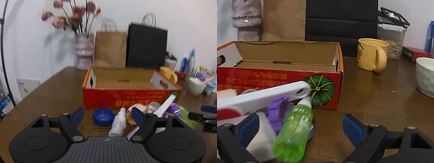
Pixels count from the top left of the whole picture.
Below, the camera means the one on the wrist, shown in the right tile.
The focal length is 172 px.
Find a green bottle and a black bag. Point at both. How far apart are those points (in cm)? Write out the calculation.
Green bottle: pixel (294, 133), depth: about 17.2 cm
Black bag: pixel (341, 6), depth: about 53.8 cm
Offset in the image plane: about 32.8 cm
Depth offset = 53.8 - 17.2 = 36.6 cm
Total distance = sqrt(offset in the image plane^2 + depth offset^2) = sqrt(32.8^2 + 36.6^2) = 49.1 cm
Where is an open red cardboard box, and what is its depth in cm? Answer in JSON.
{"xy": [264, 80], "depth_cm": 29.0}
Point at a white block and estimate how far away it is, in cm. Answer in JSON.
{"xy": [262, 142], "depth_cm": 17.4}
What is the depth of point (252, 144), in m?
0.17
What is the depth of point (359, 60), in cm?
47.4
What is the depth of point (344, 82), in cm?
39.7
